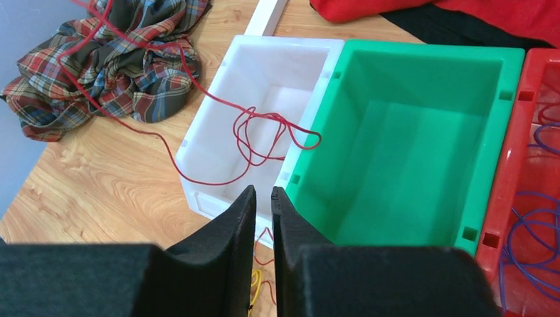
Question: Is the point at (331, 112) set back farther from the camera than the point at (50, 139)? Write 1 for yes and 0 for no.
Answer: 0

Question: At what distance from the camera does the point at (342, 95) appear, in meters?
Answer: 0.246 meters

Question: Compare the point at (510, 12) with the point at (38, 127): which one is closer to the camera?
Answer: The point at (510, 12)

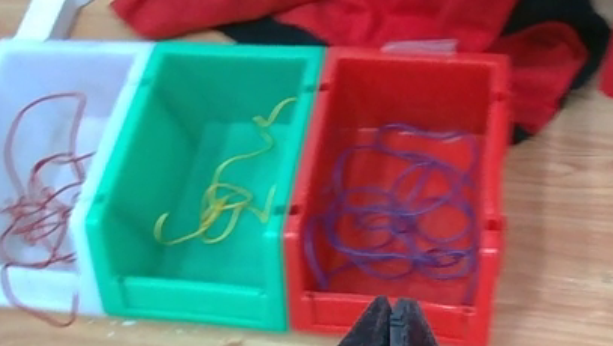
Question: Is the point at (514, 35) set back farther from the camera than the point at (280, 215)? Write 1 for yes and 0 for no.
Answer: 1

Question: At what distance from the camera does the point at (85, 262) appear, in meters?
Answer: 0.417 meters

